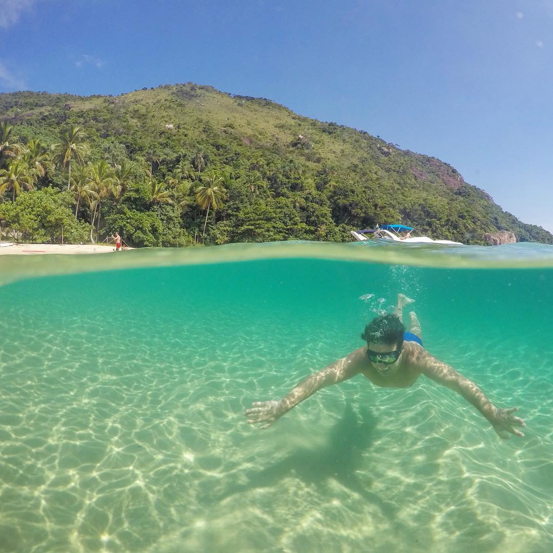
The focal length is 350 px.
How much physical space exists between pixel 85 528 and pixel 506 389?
27.3ft

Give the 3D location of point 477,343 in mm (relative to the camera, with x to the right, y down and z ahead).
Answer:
(6989, 2324, 12305)

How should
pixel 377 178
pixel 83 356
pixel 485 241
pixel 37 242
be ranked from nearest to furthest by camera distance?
pixel 83 356, pixel 37 242, pixel 485 241, pixel 377 178

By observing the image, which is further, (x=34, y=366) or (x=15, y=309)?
(x=15, y=309)

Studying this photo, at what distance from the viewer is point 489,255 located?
18031 millimetres

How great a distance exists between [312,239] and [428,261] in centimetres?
2429

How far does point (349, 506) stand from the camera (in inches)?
156

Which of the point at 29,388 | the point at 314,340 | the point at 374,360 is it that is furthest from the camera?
the point at 314,340

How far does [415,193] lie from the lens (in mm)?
69375

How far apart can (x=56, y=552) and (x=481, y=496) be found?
452 cm

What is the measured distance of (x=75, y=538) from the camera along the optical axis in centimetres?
342

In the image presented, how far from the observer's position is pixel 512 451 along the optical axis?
5277 mm

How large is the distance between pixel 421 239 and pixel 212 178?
94.1ft

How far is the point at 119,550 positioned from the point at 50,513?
3.11ft

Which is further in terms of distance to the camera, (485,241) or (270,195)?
(485,241)

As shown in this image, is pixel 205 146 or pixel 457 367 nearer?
pixel 457 367

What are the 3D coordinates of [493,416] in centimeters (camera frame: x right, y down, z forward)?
(186, 120, 302)

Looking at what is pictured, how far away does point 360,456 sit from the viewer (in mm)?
4855

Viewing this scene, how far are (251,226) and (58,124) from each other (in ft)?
180

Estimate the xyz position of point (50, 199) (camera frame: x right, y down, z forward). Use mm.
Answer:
(-18348, -6213, 28719)

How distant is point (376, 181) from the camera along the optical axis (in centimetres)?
6825

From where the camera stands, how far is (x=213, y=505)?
12.9ft

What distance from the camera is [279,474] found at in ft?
14.5
